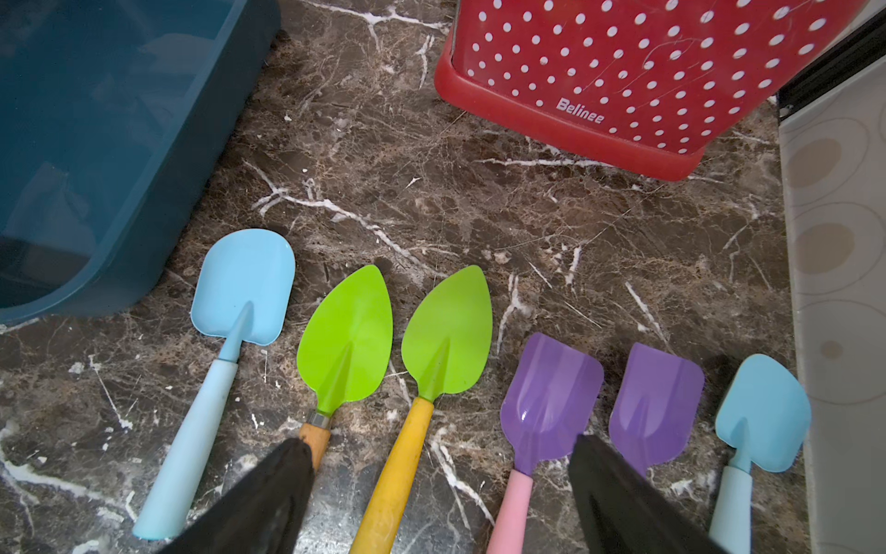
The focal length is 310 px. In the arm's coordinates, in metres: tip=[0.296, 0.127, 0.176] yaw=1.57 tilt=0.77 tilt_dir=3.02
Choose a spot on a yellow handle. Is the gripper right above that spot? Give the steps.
Yellow handle: pixel (399, 476)
Going straight down, the gripper lands at: (420, 408)
Offset right in the image ≈ -0.014 m
Offset up in the image ≈ -0.041 m
Image right, in the arm's axes = (cos(yaw), sin(yaw)) = (cos(1.57), sin(1.57)) = (0.001, 1.000)
Image up, in the arm's axes = (-sin(yaw), cos(yaw)) = (-1.000, 0.001)
Move = offset right · image right + offset up · image up = -0.014 · (0.001, 1.000) + (-0.041) · (-1.000, 0.001) = (0.041, -0.014) m
Goal = tip + move = (0.296, 0.127) + (0.041, -0.014) = (0.337, 0.113) m
Distance to move = √(0.041² + (-0.014)²) = 0.043 m
Lined up (within 0.02 m)? 0.043 ≥ 0.02, so no
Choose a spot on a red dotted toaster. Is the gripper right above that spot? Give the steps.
Red dotted toaster: pixel (622, 72)
Going straight down, the gripper lands at: (420, 408)
Offset right in the image ≈ 0.147 m
Offset up in the image ≈ 0.233 m
Image right, in the arm's axes = (cos(yaw), sin(yaw)) = (cos(1.57), sin(1.57)) = (0.001, 1.000)
Image up, in the arm's axes = (-sin(yaw), cos(yaw)) = (-1.000, 0.001)
Move = offset right · image right + offset up · image up = 0.147 · (0.001, 1.000) + 0.233 · (-1.000, 0.001) = (-0.233, 0.147) m
Goal = tip + move = (0.296, 0.127) + (-0.233, 0.147) = (0.063, 0.274) m
Distance to move = √((-0.233)² + 0.147²) = 0.275 m
Lined up (within 0.02 m)? 0.275 ≥ 0.02, so no
